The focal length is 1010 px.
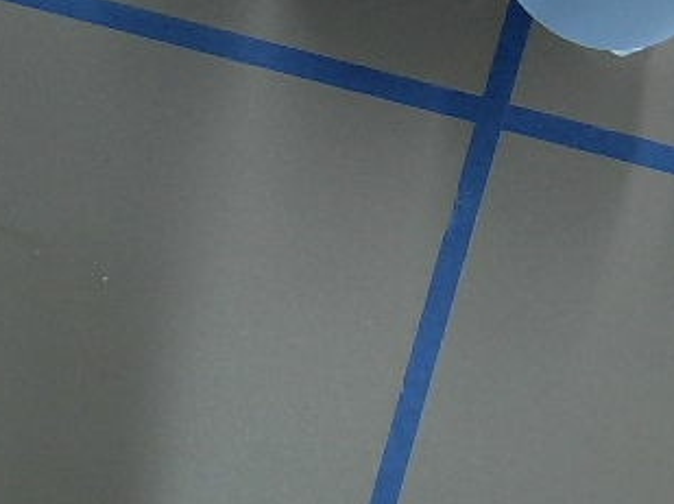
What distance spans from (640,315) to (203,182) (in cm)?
17.2

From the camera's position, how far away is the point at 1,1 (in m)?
0.369

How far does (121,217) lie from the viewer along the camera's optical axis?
0.378 m

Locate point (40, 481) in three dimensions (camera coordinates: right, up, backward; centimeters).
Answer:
(-11.5, -8.9, -38.2)

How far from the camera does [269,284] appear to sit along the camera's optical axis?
1.262 feet

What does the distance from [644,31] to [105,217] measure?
0.649 feet

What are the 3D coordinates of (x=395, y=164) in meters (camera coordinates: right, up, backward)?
(0.022, 0.033, -0.386)

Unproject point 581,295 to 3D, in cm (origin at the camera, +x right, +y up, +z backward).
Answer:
(9.1, -1.6, -39.5)

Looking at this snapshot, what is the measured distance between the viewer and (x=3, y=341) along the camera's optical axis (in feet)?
1.236

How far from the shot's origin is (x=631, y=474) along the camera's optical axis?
401 mm

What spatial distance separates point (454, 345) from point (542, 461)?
0.182ft

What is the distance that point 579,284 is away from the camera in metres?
0.395

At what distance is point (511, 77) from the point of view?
38.8 cm

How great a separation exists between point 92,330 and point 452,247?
0.141 metres

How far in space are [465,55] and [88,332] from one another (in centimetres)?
17.8

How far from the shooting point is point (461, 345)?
393mm

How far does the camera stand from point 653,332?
0.398 metres

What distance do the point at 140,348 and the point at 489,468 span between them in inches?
5.55
